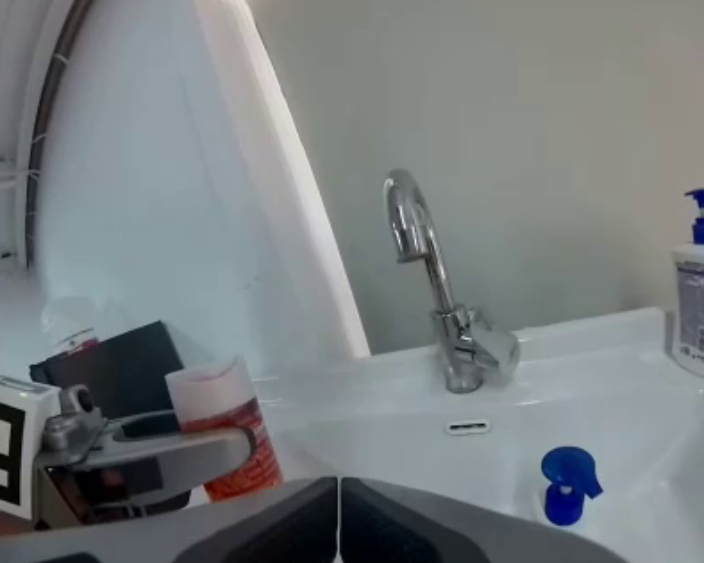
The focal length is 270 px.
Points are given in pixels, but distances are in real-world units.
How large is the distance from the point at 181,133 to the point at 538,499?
817mm

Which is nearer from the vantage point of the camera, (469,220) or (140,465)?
(140,465)

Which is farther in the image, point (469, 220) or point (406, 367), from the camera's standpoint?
point (469, 220)

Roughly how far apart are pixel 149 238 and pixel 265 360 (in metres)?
0.48

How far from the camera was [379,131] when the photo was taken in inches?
19.98

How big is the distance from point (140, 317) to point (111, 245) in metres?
0.28

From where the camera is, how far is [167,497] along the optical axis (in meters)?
0.10

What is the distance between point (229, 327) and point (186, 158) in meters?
0.39

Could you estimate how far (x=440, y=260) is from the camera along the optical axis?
0.983 ft

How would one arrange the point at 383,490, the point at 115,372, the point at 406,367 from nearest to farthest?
1. the point at 383,490
2. the point at 406,367
3. the point at 115,372

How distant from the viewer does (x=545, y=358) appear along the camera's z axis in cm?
30.8

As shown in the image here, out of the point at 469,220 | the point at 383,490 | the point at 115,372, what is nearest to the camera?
the point at 383,490

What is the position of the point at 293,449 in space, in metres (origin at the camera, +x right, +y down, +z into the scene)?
(-0.090, 0.256, 0.357)

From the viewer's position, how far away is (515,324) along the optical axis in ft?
1.50

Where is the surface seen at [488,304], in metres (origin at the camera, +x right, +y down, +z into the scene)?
(0.255, 0.036, 0.476)

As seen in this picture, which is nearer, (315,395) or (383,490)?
(383,490)

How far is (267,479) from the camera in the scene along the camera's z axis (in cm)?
14.2

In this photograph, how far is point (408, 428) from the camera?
308 millimetres

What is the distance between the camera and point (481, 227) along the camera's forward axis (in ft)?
1.52

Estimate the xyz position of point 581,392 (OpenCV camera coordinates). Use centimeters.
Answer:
(25.5, 10.8, 22.8)

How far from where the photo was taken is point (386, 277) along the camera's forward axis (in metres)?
0.55

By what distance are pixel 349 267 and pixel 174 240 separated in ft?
1.41

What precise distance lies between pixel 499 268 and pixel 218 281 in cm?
55.7
